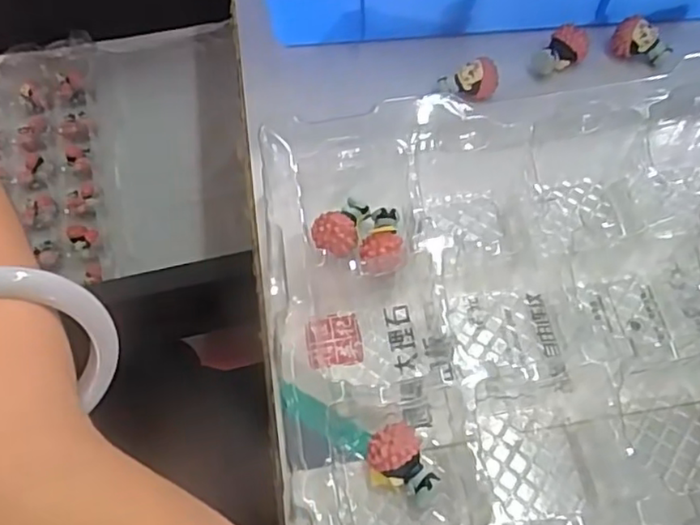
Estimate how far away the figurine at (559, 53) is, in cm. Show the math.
Edges: (583, 29), (539, 77)
Real size ≈ 3.3 cm
Apparent size = √((583 − 539)² + (77 − 29)²) = 65 px
Focal length ≈ 620 px
Depth = focal length × real size ÷ apparent size = 620 × 3.3 ÷ 65 = 31.5 cm
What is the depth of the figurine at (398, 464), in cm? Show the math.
Edges: (383, 427), (422, 504)
Real size ≈ 3.1 cm
Apparent size = √((422 − 383)² + (504 − 427)²) = 86 px
Depth = focal length × real size ÷ apparent size = 620 × 3.1 ÷ 86 = 22.3 cm
